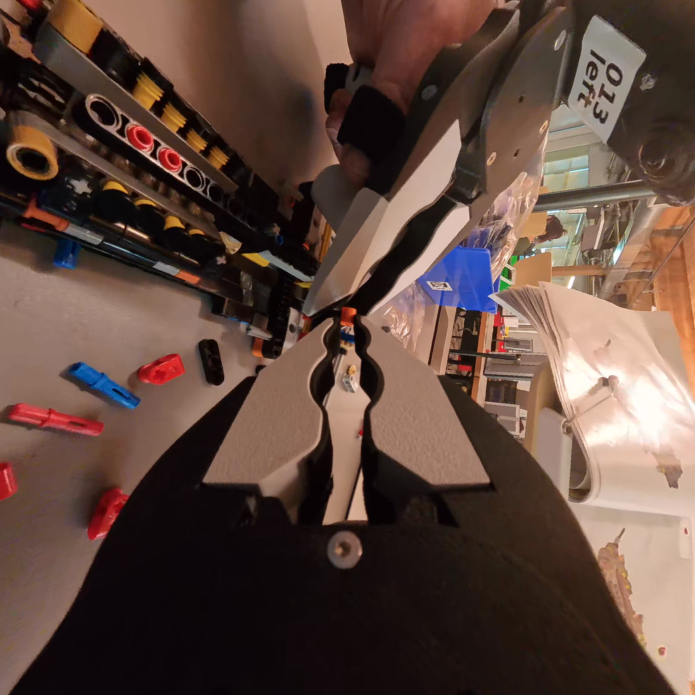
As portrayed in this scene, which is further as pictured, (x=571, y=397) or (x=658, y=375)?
(x=658, y=375)

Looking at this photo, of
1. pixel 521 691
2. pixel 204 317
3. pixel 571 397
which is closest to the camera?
pixel 521 691

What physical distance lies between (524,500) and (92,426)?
0.13 m

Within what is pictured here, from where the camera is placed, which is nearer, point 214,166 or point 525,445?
point 214,166

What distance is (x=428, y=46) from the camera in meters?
0.12

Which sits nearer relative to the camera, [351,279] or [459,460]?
[459,460]

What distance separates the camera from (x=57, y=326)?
93 mm

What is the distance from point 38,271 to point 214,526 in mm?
94

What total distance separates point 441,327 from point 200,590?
24.02 inches

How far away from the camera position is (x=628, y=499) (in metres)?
0.26

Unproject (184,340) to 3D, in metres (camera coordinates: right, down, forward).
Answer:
(-0.073, -0.003, 0.130)

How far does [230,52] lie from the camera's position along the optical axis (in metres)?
0.14

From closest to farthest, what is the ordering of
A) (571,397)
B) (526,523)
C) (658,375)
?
1. (526,523)
2. (571,397)
3. (658,375)

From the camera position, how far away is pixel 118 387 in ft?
0.35

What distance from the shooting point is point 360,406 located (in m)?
0.30

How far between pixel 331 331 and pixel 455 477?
0.234 ft

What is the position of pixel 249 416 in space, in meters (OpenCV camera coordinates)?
(-0.027, 0.019, 0.079)

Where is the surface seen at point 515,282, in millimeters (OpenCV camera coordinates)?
(1143, -443, 1994)

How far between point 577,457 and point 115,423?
1.111 ft

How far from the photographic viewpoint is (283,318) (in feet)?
0.52

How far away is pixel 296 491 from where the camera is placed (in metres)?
0.07

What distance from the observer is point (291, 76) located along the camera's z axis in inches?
6.75

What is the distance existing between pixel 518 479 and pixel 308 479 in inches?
1.88
